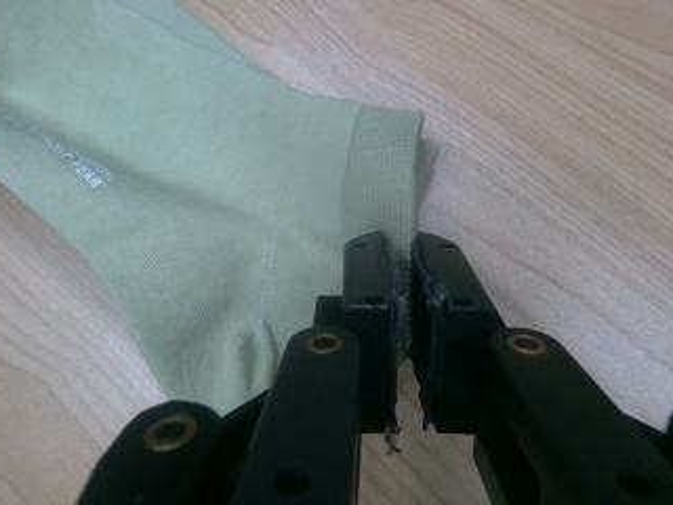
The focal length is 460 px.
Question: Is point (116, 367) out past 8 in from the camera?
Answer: no

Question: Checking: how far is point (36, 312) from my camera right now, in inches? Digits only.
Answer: 5.3

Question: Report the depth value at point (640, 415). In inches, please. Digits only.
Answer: 4.6

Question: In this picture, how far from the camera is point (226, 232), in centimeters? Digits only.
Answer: 11.4

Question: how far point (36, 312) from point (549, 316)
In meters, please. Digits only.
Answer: 0.146

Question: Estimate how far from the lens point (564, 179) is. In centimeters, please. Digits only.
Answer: 13.6

